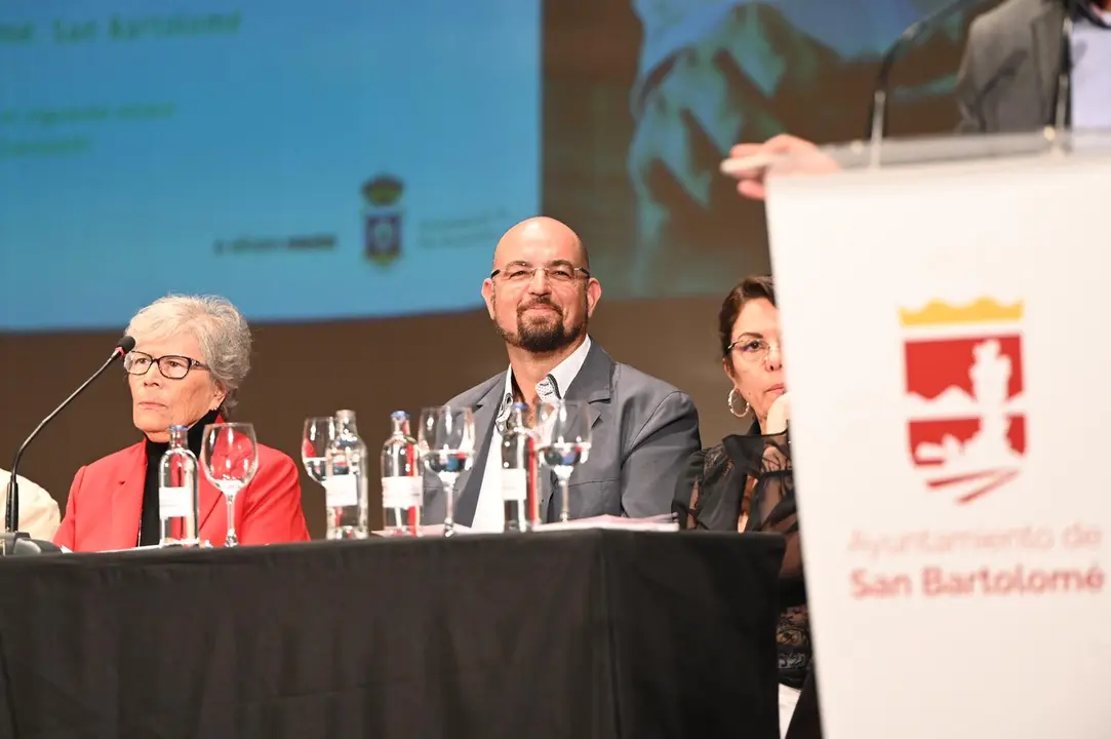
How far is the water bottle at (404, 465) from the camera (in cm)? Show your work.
Endpoints: (402, 410), (401, 535)
True span ~ 19.7 cm
Apparent span = sqrt((402 - 401)**2 + (535 - 410)**2) = 125 px
Focal length ~ 2820 px
Distance = focal length * true span / apparent span = 2820 * 19.7 / 125 = 444.4 cm
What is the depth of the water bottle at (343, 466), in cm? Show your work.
Endpoints: (344, 409), (346, 538)
True span ~ 20.3 cm
Apparent span = sqrt((346 - 344)**2 + (538 - 409)**2) = 129 px
Distance = focal length * true span / apparent span = 2820 * 20.3 / 129 = 443.8 cm
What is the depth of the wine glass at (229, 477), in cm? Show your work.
Endpoints: (228, 422), (228, 546)
True span ~ 20.5 cm
Apparent span = 546 - 422 = 124 px
Distance = focal length * true span / apparent span = 2820 * 20.5 / 124 = 466.2 cm
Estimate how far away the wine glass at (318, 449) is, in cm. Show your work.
Endpoints: (327, 416), (319, 484)
True span ~ 11.1 cm
Apparent span = sqrt((327 - 319)**2 + (484 - 416)**2) = 68 px
Distance = focal length * true span / apparent span = 2820 * 11.1 / 68 = 460.3 cm
